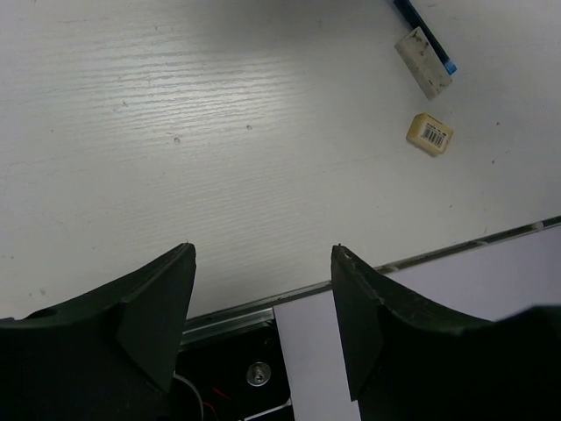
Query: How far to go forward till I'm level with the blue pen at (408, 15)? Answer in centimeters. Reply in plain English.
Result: The remaining forward travel before the fingers are even with the blue pen at (408, 15) is 21.9 centimeters.
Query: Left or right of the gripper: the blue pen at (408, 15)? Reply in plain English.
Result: To reach the blue pen at (408, 15), the hand has to go right.
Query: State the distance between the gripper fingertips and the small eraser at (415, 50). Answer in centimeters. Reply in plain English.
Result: The gap between the jaw tips and the small eraser at (415, 50) is about 22.8 centimeters.
